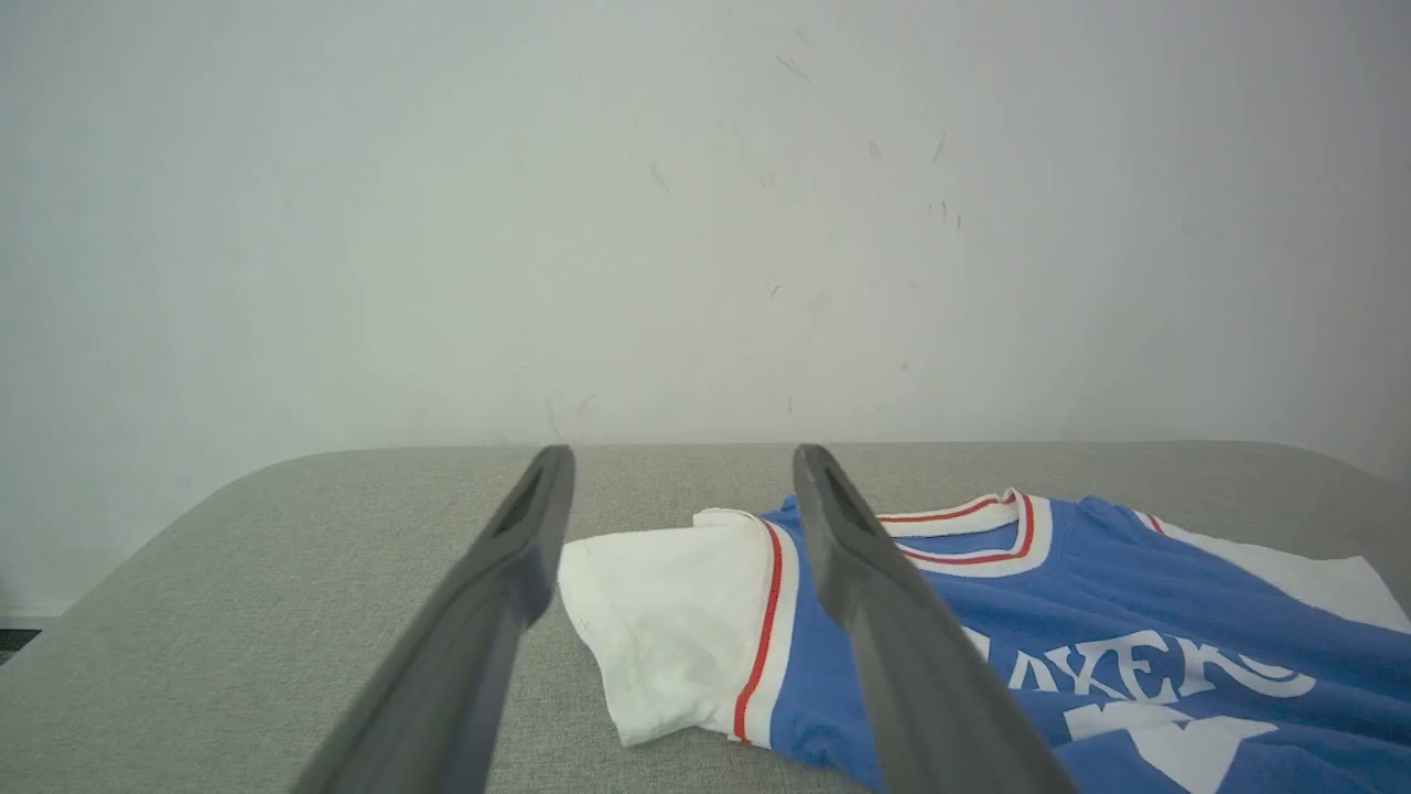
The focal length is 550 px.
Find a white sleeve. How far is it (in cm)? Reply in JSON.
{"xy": [664, 588], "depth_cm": 28.4}
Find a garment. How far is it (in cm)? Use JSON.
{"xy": [1197, 654], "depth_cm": 23.6}
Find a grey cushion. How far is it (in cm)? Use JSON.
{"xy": [183, 685], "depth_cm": 24.9}
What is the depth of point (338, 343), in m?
0.559
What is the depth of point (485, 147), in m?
0.497
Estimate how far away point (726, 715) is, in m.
0.227
